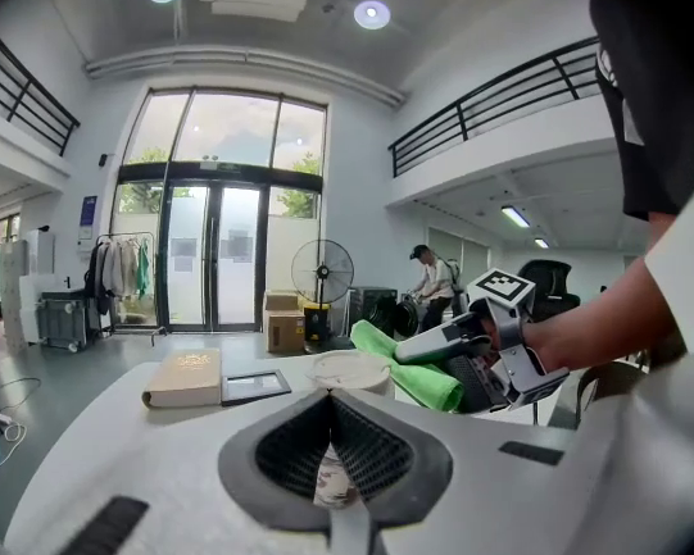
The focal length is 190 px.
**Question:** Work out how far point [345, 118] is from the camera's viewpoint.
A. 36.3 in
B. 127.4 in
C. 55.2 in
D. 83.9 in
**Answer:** B

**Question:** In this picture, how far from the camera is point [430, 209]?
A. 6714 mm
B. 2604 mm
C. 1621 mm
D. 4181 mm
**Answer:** D

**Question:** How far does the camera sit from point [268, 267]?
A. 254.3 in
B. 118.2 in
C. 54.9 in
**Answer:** B

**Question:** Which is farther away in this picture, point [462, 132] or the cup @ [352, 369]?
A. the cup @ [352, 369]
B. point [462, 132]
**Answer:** B

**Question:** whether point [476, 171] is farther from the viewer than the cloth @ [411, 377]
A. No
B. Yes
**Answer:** B

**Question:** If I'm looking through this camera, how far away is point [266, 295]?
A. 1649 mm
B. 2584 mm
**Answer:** B

